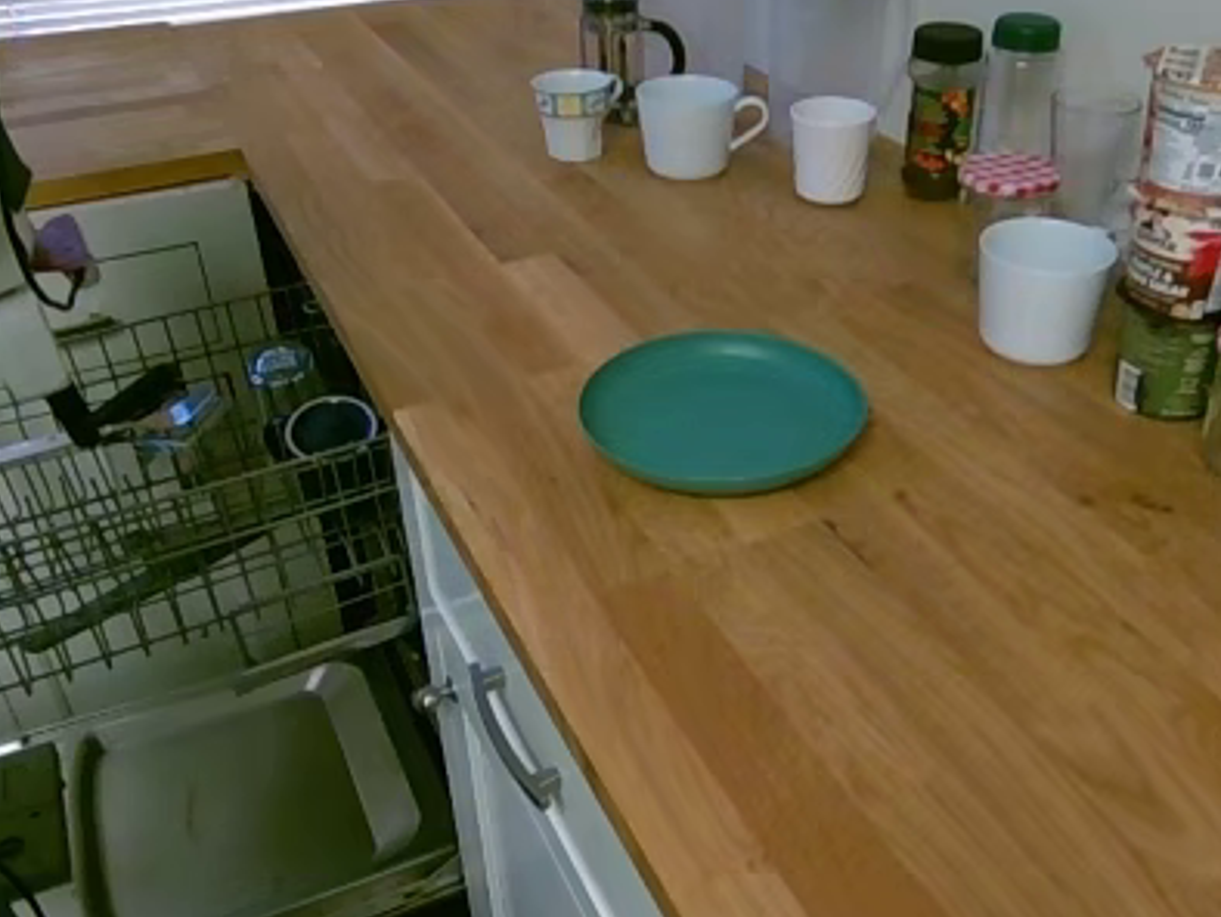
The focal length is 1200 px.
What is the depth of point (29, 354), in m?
0.86
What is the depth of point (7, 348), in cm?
85.3
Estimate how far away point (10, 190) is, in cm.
78.7
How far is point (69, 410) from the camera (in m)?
0.98
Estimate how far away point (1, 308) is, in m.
0.85
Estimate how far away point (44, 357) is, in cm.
86.9
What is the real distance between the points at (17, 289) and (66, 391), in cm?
14.1
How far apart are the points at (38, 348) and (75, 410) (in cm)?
13.6
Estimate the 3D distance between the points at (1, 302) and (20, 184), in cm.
9.7
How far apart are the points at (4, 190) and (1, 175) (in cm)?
1.1
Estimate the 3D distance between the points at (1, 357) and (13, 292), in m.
0.05
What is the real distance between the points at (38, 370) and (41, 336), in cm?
2.6
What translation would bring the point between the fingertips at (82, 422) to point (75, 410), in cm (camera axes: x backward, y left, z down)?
2.2, -0.7, -1.0
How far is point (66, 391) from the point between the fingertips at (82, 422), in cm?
4.6
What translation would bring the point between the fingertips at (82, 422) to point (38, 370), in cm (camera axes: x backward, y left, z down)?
13.9, -4.2, -3.8
